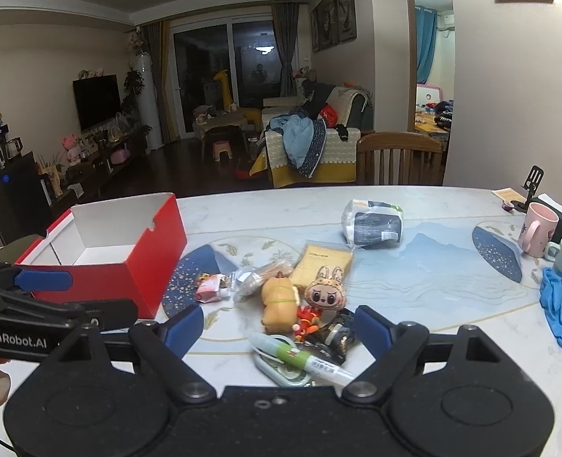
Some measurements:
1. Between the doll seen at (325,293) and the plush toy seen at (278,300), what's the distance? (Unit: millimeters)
59 millimetres
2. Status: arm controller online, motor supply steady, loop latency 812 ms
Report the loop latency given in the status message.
812 ms
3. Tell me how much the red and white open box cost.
Can't tell from the photo
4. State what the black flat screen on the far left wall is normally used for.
Watching TV shows and films
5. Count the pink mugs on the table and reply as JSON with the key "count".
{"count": 1}
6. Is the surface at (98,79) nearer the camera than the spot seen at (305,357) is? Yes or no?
no
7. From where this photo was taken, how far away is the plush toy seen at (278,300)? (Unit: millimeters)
The camera is 338 millimetres from the plush toy seen at (278,300).
